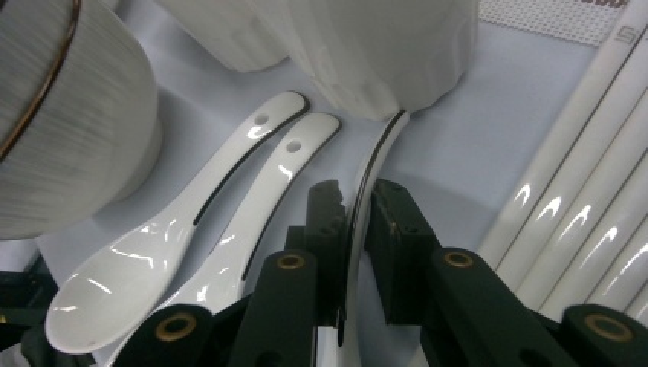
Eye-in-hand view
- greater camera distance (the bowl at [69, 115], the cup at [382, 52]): The bowl.
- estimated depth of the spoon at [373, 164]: 10cm.
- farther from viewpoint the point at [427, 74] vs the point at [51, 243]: The point at [51, 243].
